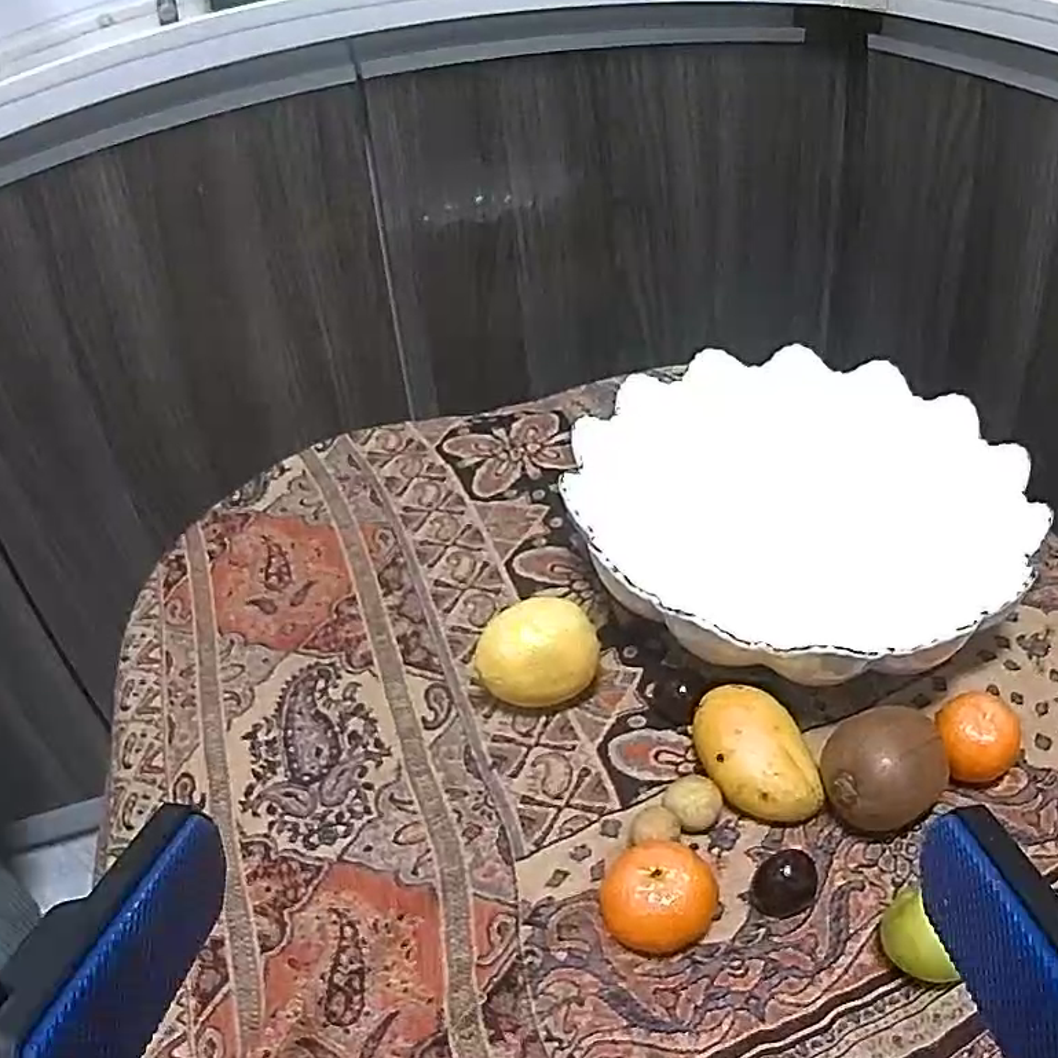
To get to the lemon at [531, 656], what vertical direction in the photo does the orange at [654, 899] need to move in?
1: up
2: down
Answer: 1
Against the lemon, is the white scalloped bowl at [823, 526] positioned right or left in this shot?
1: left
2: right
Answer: 2
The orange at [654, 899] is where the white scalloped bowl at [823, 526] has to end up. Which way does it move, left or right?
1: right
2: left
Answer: 2
